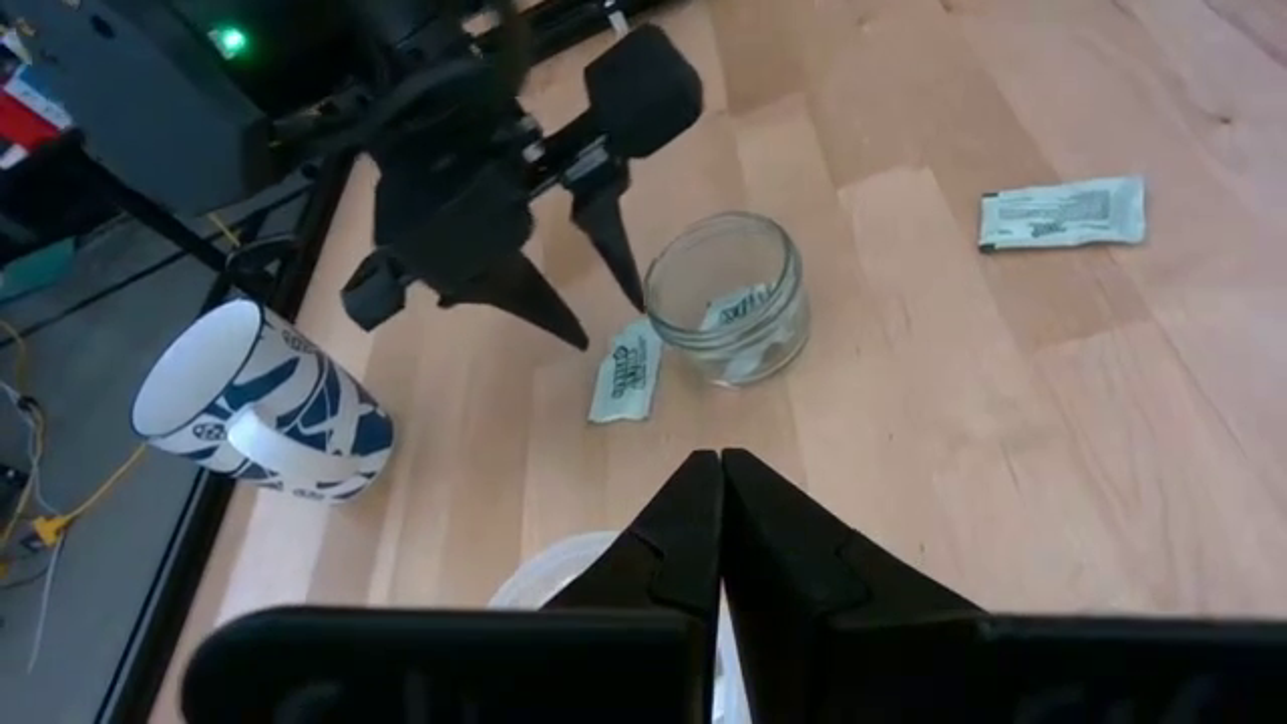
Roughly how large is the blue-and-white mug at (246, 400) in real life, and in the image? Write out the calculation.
Physical size ≈ 12.6 cm
Endpoints: (167, 351), (372, 479)
Apparent size = √((372 − 167)² + (479 − 351)²) = 242 px
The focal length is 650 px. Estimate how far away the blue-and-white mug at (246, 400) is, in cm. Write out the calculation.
Depth = focal length × physical size ÷ apparent size = 650 × 12.6 ÷ 242 = 33.8 cm
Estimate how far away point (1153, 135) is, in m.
0.288
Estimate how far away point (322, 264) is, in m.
0.572
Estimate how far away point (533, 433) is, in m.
0.351
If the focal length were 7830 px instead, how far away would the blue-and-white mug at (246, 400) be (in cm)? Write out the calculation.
Depth = focal length × physical size ÷ apparent size = 7830 × 12.6 ÷ 242 = 407.7 cm
